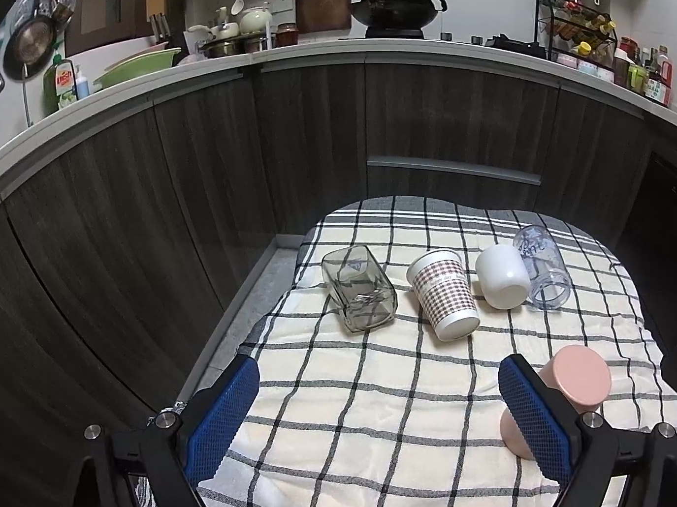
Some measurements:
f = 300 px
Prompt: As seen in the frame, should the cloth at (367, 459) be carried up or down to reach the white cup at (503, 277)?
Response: up

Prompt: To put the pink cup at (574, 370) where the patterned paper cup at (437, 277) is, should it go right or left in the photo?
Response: left

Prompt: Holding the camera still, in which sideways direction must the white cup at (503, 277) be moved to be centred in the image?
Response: left

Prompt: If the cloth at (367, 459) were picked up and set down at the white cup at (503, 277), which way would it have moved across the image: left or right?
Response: right

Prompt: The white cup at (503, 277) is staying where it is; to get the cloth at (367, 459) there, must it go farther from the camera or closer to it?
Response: farther

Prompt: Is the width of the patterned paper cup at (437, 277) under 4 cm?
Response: no

